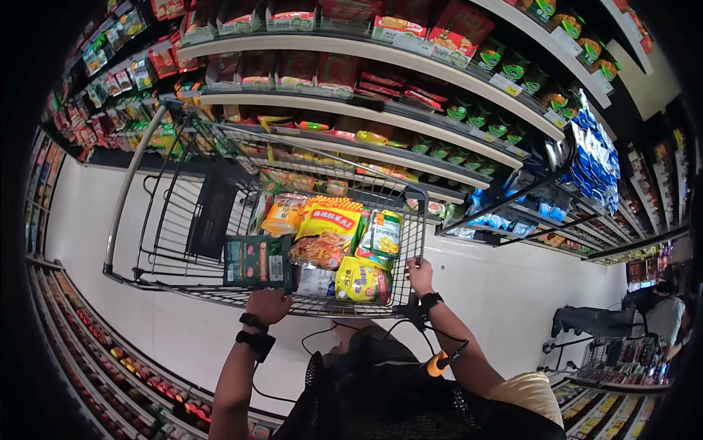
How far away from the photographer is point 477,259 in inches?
52.40

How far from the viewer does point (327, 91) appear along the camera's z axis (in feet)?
1.829

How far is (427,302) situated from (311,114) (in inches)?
27.01

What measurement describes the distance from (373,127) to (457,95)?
12.42 inches

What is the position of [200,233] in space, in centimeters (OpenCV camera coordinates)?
(-49.5, 2.5, 53.8)

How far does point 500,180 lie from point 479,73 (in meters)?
0.550

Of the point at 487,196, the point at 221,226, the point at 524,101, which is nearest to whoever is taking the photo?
the point at 524,101

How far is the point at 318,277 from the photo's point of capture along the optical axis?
2.452 feet

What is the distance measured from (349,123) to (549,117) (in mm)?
663

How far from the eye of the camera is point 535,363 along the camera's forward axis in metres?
1.346

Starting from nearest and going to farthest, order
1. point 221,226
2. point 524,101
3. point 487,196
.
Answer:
point 524,101 < point 221,226 < point 487,196

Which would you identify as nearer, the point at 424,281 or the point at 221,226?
the point at 424,281

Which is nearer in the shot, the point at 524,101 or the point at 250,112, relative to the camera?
the point at 524,101

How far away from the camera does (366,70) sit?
1.618 ft

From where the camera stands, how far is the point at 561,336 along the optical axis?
4.425ft

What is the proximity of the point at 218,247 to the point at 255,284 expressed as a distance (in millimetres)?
177

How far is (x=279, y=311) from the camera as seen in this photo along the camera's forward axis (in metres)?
0.429

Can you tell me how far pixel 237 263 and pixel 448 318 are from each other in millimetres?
653

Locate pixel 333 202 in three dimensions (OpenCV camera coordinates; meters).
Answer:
(-0.117, -0.081, 0.803)

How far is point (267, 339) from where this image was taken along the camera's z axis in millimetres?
393

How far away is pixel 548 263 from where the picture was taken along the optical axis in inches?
55.89

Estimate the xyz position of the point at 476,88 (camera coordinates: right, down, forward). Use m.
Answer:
(0.268, -0.332, 0.422)

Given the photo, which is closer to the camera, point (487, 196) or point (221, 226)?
point (221, 226)
